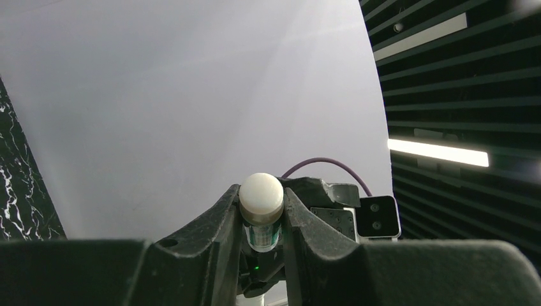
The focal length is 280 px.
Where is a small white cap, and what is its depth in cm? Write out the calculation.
Position in the image: (261, 189)
Opposite edges: (238, 193), (283, 193)
Span in the image = 283 − 238 = 45 px
True span ≈ 1.8 cm
Depth = focal length × true span / span in the image = 280 × 1.8 / 45 = 11.2 cm
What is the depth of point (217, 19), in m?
0.74
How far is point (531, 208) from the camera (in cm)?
180.1
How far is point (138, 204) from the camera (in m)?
0.78
